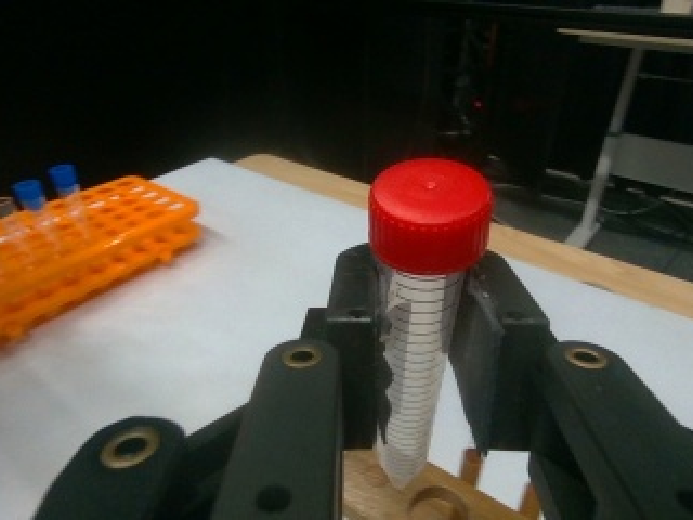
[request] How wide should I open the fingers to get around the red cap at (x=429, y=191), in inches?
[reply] 0.8 inches
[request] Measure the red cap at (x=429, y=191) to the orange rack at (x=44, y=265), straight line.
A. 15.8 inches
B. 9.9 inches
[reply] A
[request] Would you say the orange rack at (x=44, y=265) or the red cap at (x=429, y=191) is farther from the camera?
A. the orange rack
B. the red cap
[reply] A
